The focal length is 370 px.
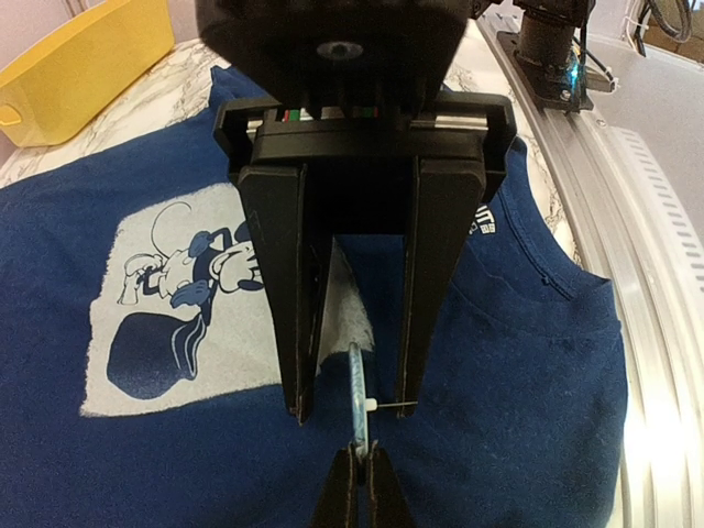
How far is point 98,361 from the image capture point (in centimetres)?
18.9

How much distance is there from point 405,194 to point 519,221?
12.7 centimetres

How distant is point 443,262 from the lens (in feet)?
0.34

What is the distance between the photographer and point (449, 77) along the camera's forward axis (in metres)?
0.34

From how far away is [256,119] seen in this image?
0.12 metres

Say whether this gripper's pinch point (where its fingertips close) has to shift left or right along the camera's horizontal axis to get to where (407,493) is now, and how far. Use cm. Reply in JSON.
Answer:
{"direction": "right", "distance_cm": 2.1}

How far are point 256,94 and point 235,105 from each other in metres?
0.25

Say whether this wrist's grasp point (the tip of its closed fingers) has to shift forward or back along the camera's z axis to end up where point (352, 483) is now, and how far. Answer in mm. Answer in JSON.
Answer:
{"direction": "back", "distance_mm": 20}

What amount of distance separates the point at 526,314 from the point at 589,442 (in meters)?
0.08

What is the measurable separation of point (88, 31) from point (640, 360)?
62.4 centimetres

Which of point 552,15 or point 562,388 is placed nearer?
point 562,388

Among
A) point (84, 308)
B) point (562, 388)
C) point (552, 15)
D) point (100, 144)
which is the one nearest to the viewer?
point (562, 388)

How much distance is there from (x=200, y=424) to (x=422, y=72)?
182mm

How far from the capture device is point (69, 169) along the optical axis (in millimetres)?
313

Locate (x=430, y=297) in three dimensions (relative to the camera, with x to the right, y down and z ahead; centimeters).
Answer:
(2.1, 0.8, 10.6)

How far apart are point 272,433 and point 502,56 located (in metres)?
0.45

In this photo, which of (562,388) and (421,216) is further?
(562,388)

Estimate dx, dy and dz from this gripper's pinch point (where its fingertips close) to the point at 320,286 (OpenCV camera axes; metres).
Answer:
(-0.016, -0.047, 0.053)

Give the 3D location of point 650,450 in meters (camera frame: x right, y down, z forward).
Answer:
(0.158, 0.097, 0.142)

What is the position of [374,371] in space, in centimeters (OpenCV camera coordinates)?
(0.8, 4.9, 17.6)

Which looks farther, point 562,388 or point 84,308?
point 84,308

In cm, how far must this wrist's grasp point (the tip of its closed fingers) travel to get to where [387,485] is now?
2.3

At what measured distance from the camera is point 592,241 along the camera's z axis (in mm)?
219

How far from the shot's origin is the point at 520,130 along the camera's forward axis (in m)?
0.29

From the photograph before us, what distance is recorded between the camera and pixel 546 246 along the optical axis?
0.693 feet

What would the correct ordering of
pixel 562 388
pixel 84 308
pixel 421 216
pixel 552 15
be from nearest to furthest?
pixel 421 216 → pixel 562 388 → pixel 84 308 → pixel 552 15

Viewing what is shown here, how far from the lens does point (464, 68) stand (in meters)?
0.35
